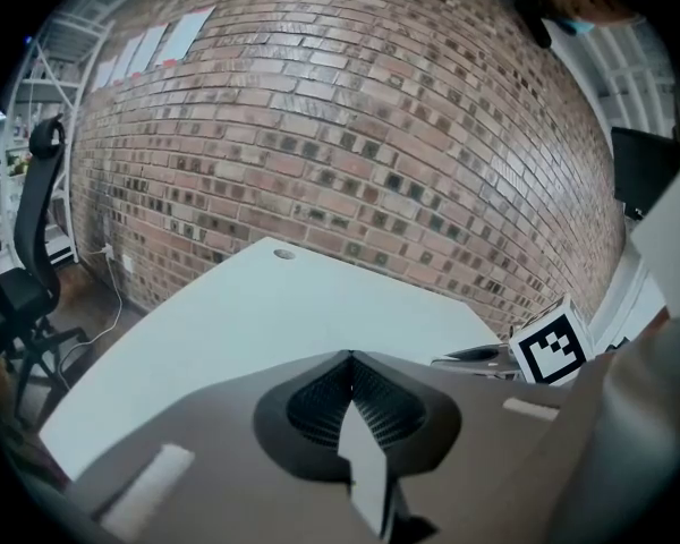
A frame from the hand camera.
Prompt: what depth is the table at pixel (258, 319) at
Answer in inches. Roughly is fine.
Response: 9

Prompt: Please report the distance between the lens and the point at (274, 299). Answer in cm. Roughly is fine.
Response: 28

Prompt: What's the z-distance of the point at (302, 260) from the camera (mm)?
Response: 454

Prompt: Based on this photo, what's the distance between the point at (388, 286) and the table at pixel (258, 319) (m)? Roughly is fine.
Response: 0.37

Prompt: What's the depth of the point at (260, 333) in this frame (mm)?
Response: 208

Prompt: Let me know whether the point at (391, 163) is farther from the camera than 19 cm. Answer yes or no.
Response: yes

